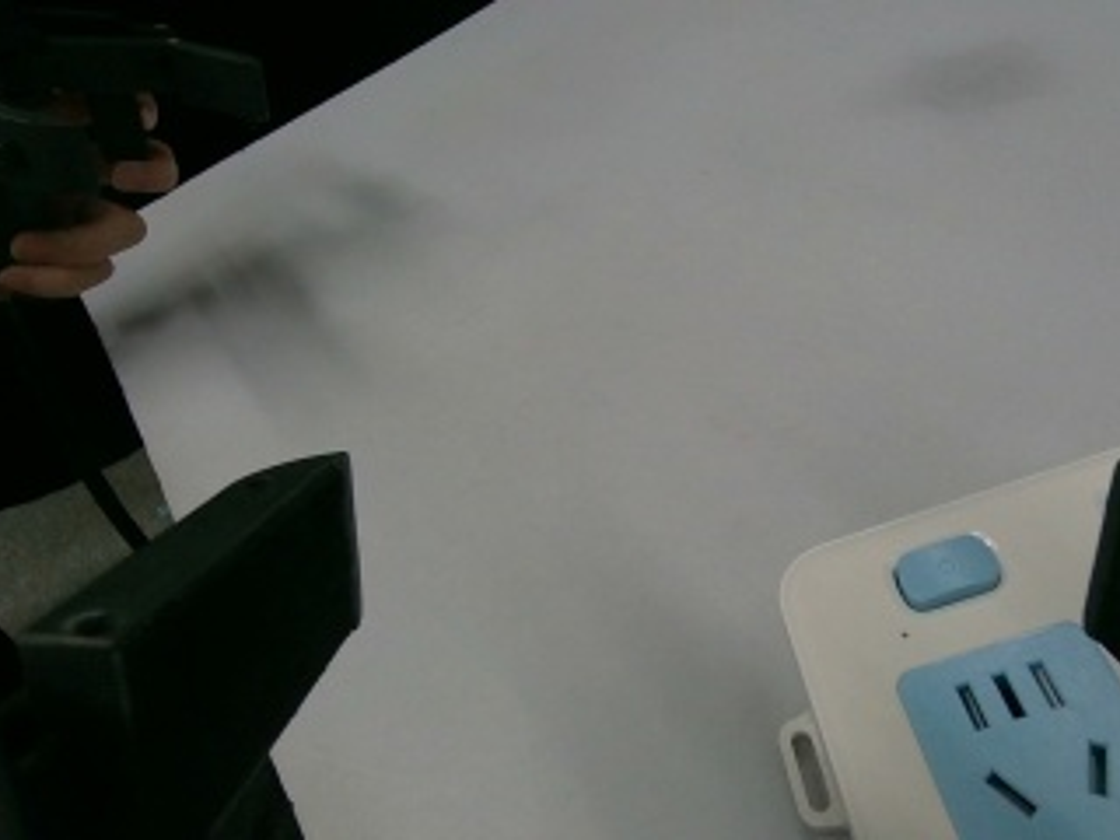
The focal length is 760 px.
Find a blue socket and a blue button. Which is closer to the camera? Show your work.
Blue socket: pixel (1051, 736), depth: about 12.1 cm
Blue button: pixel (950, 572), depth: about 14.4 cm
Compare the depths: 12.1 < 14.4
Answer: blue socket
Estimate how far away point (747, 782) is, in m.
0.160
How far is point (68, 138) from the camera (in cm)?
24.8
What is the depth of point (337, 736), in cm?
20.1
